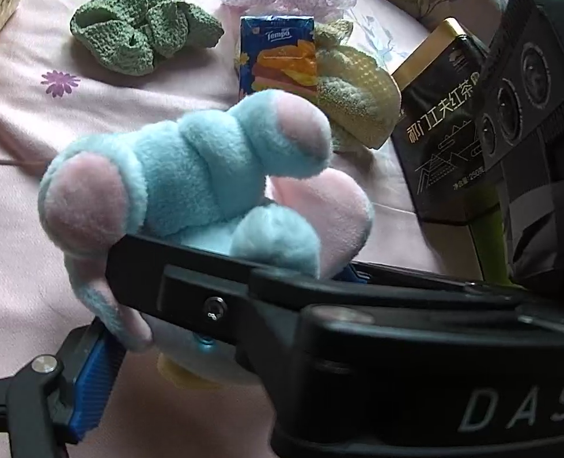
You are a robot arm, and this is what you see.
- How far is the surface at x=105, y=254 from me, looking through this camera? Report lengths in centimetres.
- 8.2 centimetres
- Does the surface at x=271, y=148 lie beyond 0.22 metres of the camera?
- no
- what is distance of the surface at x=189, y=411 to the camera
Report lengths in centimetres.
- 14.2 centimetres
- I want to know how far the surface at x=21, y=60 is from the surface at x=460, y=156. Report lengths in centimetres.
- 32.6 centimetres
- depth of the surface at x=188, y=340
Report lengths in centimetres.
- 8.9 centimetres
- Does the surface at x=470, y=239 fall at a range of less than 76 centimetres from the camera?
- yes
